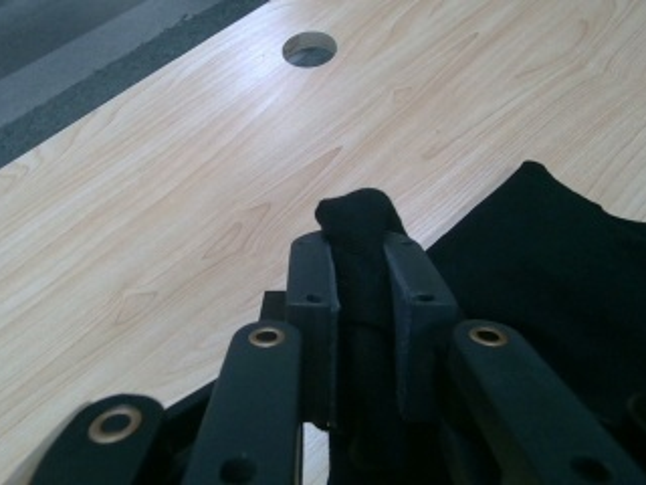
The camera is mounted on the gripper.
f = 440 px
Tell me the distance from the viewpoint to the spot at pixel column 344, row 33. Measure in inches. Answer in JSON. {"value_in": 15.9}
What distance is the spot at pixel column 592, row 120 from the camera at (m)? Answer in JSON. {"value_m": 0.337}
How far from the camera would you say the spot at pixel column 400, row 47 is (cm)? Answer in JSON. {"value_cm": 38.9}
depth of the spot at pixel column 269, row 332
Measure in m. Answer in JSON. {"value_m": 0.072}
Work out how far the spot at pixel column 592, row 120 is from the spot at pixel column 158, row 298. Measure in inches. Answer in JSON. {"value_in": 13.5}
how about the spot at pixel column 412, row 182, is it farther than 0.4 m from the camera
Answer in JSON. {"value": false}
